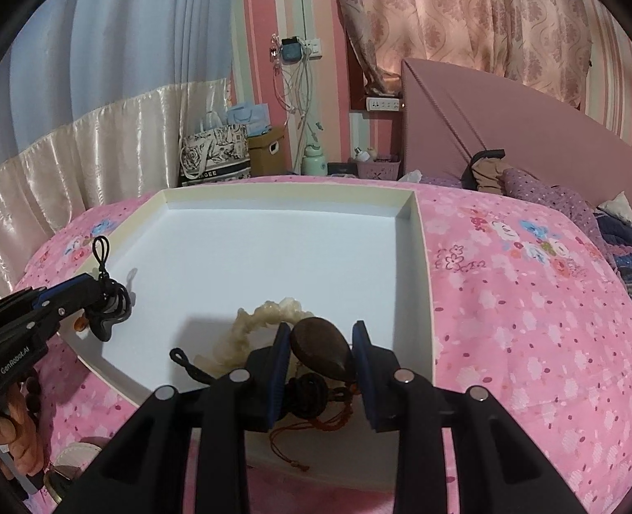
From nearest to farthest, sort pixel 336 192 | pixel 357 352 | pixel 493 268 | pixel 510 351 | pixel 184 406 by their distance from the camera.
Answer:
pixel 184 406 < pixel 357 352 < pixel 510 351 < pixel 493 268 < pixel 336 192

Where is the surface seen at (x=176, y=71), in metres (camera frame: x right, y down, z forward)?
(-0.419, -0.558, 0.525)

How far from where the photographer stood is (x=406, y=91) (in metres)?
0.80

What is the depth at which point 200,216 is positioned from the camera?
291 mm

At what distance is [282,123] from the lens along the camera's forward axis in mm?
1061

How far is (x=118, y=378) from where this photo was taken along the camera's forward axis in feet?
0.42

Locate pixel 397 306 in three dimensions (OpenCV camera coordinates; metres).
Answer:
(0.056, 0.034, 0.169)

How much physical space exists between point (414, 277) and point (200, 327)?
6.38 inches

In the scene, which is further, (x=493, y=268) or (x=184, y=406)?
(x=493, y=268)

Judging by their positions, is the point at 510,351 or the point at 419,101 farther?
the point at 419,101

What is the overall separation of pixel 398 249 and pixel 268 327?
138 mm

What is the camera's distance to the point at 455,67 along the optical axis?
2.338 feet

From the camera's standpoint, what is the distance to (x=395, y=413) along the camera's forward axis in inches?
2.42

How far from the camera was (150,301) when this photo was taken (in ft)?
0.62

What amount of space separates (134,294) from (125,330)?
0.143 feet

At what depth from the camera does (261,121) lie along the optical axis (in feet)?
3.34

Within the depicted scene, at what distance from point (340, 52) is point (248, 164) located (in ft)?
2.08

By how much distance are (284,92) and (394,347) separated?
3.812ft

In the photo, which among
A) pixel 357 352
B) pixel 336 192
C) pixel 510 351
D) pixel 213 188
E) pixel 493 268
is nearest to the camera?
pixel 357 352

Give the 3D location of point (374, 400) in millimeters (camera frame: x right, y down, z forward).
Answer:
(18, 44, 68)

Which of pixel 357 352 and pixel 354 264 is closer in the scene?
pixel 357 352

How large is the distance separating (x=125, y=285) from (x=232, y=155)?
69.0 cm

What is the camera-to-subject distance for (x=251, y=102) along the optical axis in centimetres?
101.1
